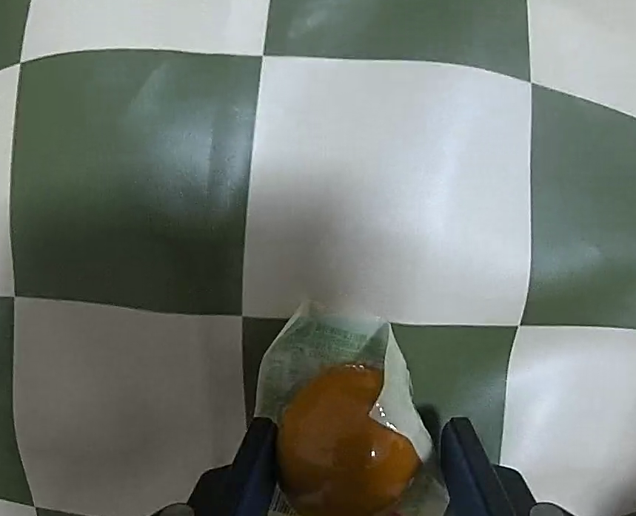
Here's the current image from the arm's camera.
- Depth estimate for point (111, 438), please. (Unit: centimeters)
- 10.8 centimeters
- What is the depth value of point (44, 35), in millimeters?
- 103 millimeters
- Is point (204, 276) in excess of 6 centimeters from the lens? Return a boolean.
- true
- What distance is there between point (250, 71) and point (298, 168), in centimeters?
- 2.8 centimeters
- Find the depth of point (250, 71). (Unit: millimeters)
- 106 millimeters
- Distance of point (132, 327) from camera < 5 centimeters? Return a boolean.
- false
